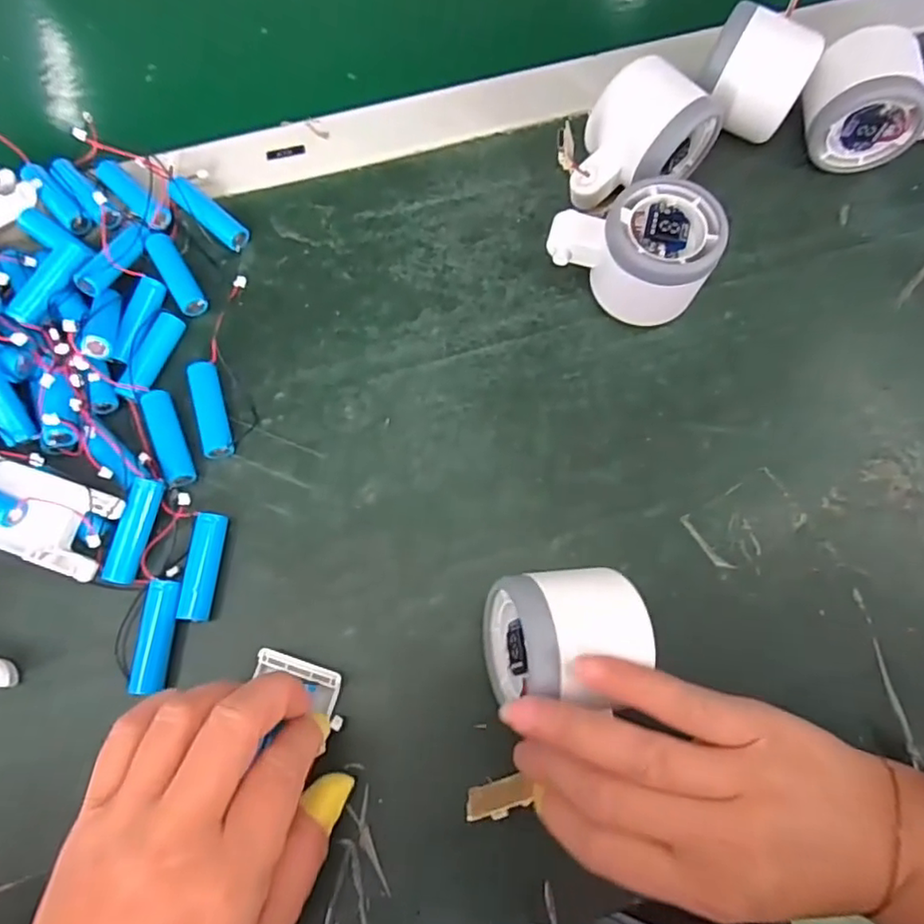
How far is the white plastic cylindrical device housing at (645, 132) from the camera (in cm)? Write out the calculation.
Endpoints: (681, 72), (580, 210)
True span: about 9.7 cm
Span in pixels = sqrt((681 - 580)^2 + (210 - 72)^2) = 171 px
Focal length: about 610 px
Distance = focal length * true span / span in pixels = 610 * 9.7 / 171 = 34.6 cm
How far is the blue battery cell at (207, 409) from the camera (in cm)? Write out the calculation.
Endpoints: (199, 360), (220, 456)
True span: about 5.1 cm
Span in pixels = sqrt((220 - 199)^2 + (456 - 360)^2) = 98 px
Distance = focal length * true span / span in pixels = 610 * 5.1 / 98 = 31.7 cm
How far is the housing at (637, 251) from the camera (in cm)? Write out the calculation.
Endpoints: (546, 244), (727, 244)
True span: about 9.7 cm
Span in pixels = 727 - 546 = 181 px
Distance = focal length * true span / span in pixels = 610 * 9.7 / 181 = 32.7 cm
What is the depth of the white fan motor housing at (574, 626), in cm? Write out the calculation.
Endpoints: (482, 637), (654, 637)
True span: about 7.3 cm
Span in pixels = 654 - 482 = 172 px
Distance = focal length * true span / span in pixels = 610 * 7.3 / 172 = 25.9 cm
